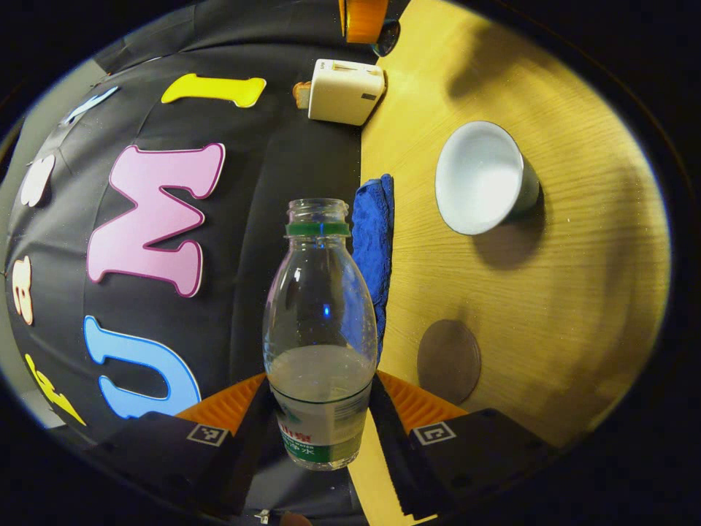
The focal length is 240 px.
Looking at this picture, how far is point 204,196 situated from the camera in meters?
0.364

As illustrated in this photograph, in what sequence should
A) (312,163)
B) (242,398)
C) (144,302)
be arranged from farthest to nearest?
1. (312,163)
2. (144,302)
3. (242,398)

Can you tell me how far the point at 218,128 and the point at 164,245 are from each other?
0.311 m

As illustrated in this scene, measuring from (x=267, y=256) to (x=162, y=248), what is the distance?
0.695 ft

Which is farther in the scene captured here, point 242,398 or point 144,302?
point 144,302

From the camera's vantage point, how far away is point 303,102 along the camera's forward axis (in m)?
0.417

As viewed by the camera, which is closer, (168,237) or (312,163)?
(168,237)

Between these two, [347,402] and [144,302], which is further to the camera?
[144,302]

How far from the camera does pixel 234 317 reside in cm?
37.8

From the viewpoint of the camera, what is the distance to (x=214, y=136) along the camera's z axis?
14.58 inches

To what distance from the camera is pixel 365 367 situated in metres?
0.101

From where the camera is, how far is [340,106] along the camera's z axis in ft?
1.333

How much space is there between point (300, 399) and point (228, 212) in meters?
0.402

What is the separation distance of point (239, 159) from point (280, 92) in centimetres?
25.6

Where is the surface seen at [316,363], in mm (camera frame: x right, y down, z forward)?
(-13, 49, 92)

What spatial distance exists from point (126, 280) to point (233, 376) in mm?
314

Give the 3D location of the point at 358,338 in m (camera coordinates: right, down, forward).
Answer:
(0.005, 0.038, 0.099)

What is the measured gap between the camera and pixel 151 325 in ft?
1.039

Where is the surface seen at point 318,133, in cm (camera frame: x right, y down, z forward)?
(-5.9, -33.2, 45.0)

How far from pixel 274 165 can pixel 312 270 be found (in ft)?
1.392

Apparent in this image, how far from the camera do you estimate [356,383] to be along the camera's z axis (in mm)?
97

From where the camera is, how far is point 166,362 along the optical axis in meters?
0.312

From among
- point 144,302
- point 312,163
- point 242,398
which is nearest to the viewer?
point 242,398
